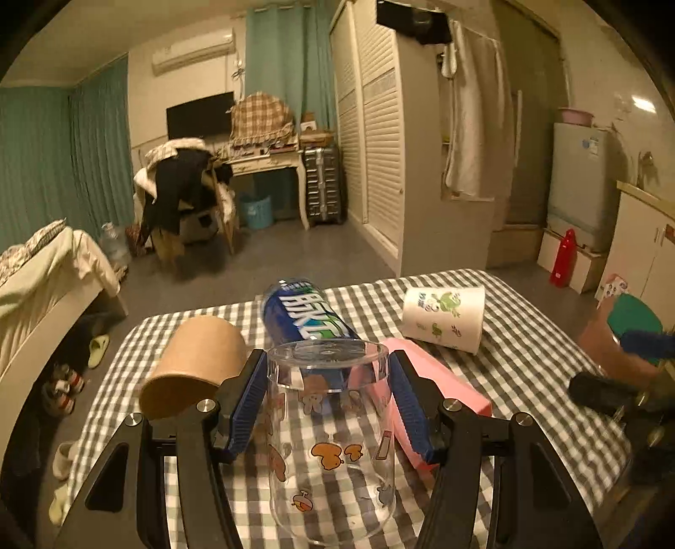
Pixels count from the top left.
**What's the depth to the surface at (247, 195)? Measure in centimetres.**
241.7 cm

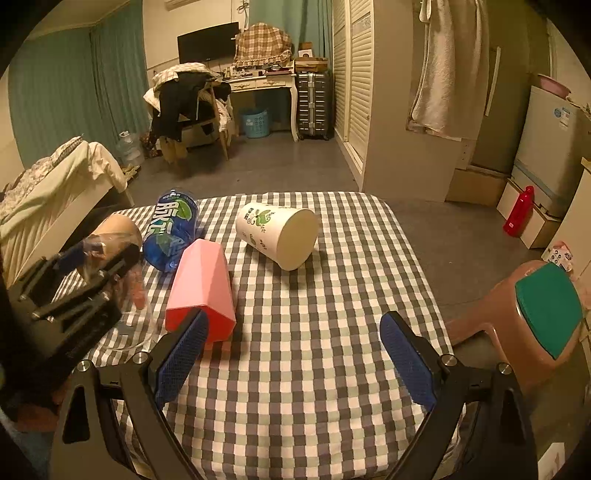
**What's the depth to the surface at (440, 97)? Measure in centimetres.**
78.3 cm

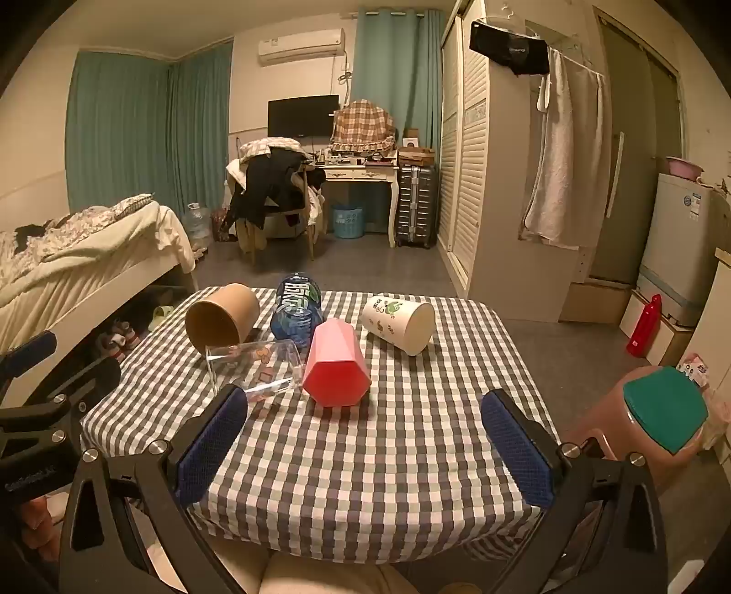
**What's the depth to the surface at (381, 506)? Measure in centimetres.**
18.9 cm

